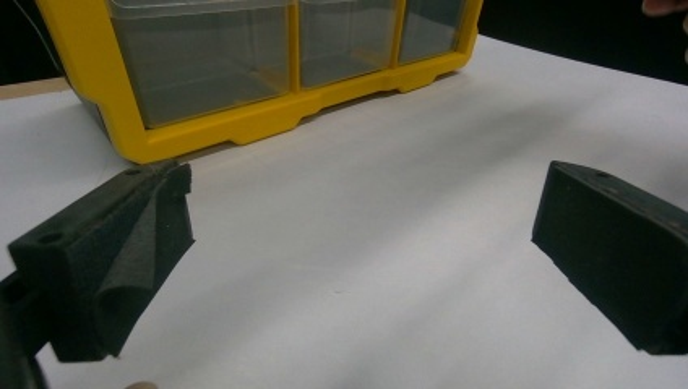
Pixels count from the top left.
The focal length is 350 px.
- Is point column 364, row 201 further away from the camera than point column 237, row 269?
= yes
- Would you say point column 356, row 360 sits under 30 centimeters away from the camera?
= yes
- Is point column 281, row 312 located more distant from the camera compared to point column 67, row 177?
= no
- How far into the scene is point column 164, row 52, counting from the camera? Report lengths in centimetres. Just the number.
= 20.6
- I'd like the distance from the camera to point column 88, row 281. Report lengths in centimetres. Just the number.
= 5.7
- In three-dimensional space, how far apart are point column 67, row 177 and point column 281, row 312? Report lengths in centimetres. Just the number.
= 17.6
